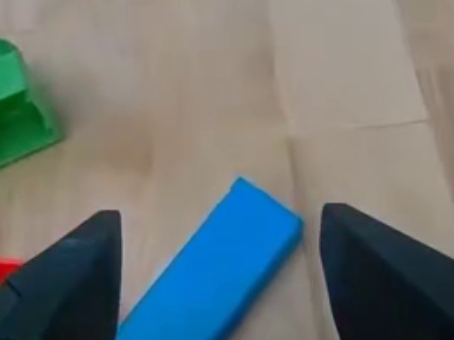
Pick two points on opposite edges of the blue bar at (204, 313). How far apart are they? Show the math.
Real size ≈ 2.6 cm
Endpoints: (158, 277), (230, 334)
Apparent size = sqrt((230 - 158)^2 + (334 - 277)^2) = 92 px
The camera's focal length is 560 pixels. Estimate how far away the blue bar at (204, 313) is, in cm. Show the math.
Depth = focal length * real size / apparent size = 560 * 2.6 / 92 = 15.8 cm
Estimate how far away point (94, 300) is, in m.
0.082
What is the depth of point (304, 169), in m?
0.185
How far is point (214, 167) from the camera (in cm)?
19.1
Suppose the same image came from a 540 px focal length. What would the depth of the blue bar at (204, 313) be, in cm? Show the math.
Depth = focal length * real size / apparent size = 540 * 2.6 / 92 = 15.3 cm
